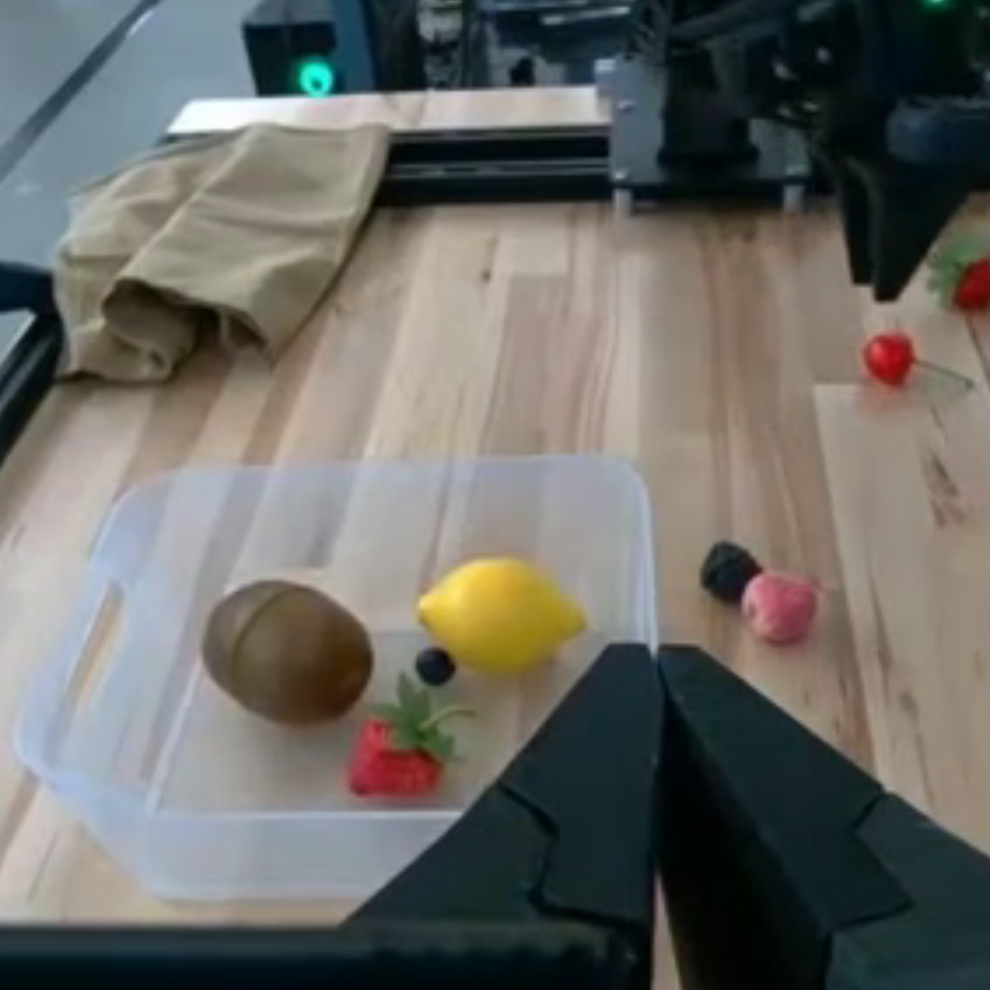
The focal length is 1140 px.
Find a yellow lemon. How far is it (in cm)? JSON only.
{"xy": [498, 610], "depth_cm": 42.4}
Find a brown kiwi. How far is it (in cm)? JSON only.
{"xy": [285, 645], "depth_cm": 40.5}
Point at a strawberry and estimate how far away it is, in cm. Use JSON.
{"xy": [393, 753], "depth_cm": 41.3}
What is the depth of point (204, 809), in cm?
40.5
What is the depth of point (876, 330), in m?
0.609
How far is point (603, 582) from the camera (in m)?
0.478
